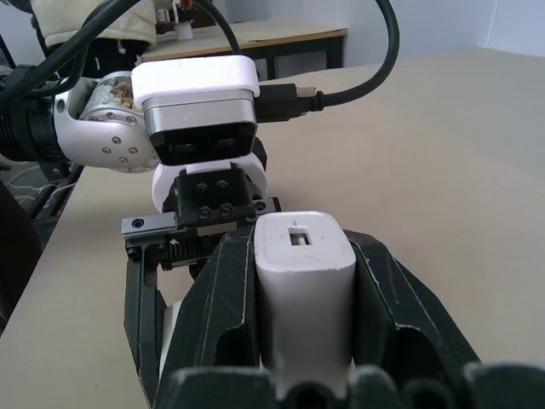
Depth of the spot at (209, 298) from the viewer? About 6 cm.
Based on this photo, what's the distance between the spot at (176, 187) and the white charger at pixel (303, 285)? About 12 cm.
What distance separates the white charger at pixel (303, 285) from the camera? About 7 cm.
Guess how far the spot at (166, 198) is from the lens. About 19 cm.
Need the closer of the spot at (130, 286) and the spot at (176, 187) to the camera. The spot at (130, 286).
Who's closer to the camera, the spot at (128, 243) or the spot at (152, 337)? The spot at (152, 337).
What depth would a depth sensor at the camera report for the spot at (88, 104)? About 22 cm.
